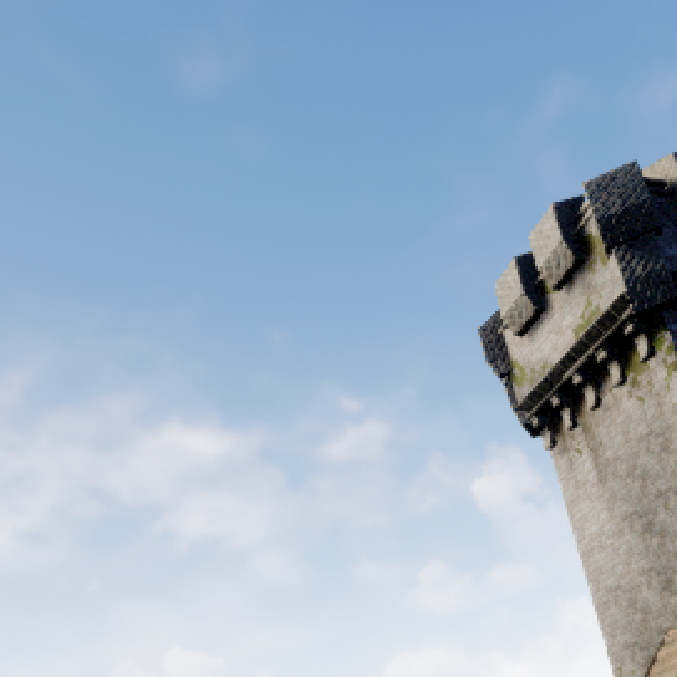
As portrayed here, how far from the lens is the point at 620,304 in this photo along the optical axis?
1935 cm

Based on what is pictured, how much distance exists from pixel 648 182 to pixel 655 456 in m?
7.04

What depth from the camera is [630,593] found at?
18.7 m

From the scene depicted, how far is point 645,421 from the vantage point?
61.9 ft

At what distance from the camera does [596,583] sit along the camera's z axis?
793 inches

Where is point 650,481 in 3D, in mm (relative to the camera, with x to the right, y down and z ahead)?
(7720, 3488, 18448)

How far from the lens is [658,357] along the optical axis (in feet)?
61.2

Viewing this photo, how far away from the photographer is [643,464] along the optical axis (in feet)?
61.6

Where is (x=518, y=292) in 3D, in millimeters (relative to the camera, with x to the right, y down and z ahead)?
(5241, -1176, 22970)

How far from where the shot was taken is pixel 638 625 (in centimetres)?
1834

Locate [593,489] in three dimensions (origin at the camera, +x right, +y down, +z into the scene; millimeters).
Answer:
(6981, 4088, 20629)

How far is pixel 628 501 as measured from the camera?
19.2 metres

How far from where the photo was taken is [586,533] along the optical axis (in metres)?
20.8
